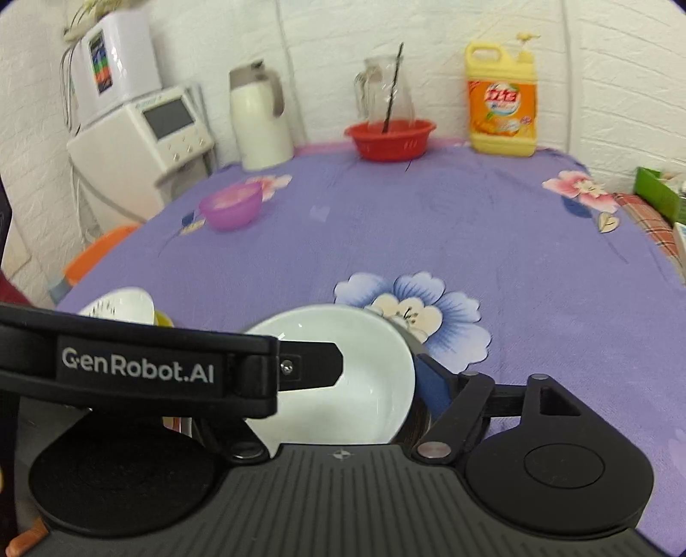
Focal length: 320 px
Guess how far the table located at (428, 223) is from the lens. No need to be exact.
Answer: about 367 mm
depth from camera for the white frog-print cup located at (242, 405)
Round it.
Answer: no white frog-print cup visible
Find a white plate. Give the pixel, then the depth in millimeters.
Answer: (124, 306), 271 mm
what depth is the white jug at
No need to be exact.
Answer: about 634 mm
How far does point (73, 225) lie from the point of view of this shot? No need to be exact.
Answer: about 802 mm
